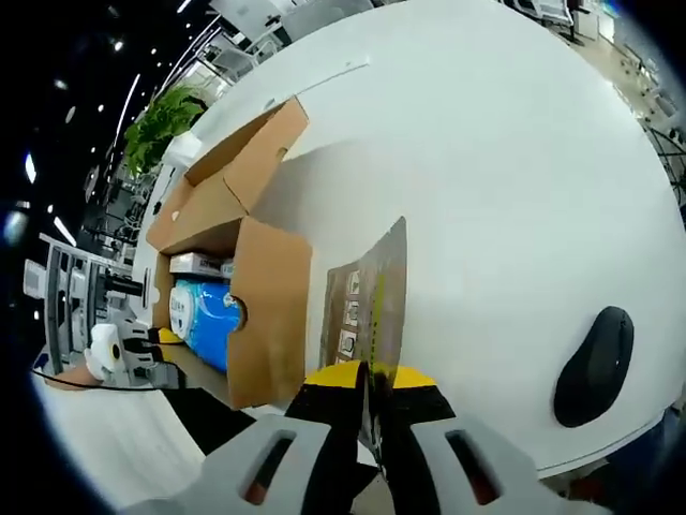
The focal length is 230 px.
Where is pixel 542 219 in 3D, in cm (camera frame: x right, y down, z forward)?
(15.5, -3.7, 14.5)

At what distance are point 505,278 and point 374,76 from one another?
34.9 cm

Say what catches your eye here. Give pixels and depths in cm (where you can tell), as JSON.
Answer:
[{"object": "blue pack", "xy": [209, 322], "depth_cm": 20.1}, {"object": "black mouse", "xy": [594, 365]}, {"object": "round white table", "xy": [482, 193], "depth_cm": 17.3}, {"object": "box", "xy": [268, 307], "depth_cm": 16.6}]

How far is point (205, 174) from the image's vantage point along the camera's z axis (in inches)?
12.32

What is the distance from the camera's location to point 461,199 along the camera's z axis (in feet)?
0.59

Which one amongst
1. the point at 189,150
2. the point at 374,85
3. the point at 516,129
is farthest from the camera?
the point at 189,150

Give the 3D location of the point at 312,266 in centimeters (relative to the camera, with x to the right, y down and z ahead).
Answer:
(-4.9, 0.4, 23.1)

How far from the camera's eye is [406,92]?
238 millimetres

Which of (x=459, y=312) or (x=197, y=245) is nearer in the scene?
(x=459, y=312)

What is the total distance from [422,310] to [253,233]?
14.5 cm

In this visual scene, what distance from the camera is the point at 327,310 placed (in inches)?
8.02

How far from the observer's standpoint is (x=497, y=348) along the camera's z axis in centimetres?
14.2

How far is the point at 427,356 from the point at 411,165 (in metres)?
0.18

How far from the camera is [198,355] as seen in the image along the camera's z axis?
0.21 m

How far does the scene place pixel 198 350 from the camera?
0.690 feet

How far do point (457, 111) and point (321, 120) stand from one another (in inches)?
7.89

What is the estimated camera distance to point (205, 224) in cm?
19.6
